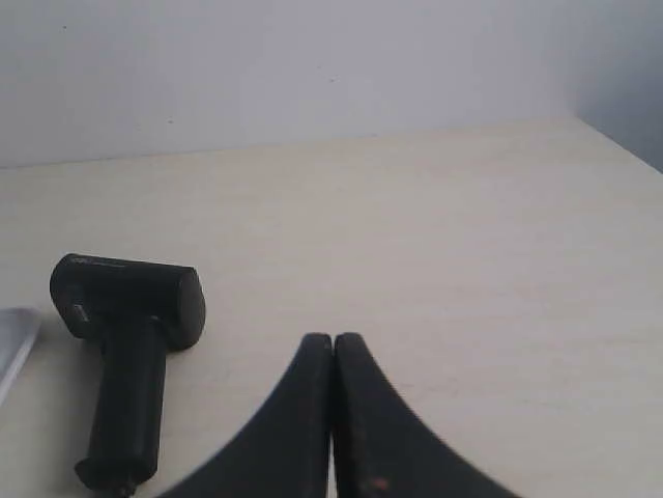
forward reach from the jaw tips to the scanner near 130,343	180 mm.
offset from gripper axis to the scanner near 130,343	Left 126 mm / down 108 mm.
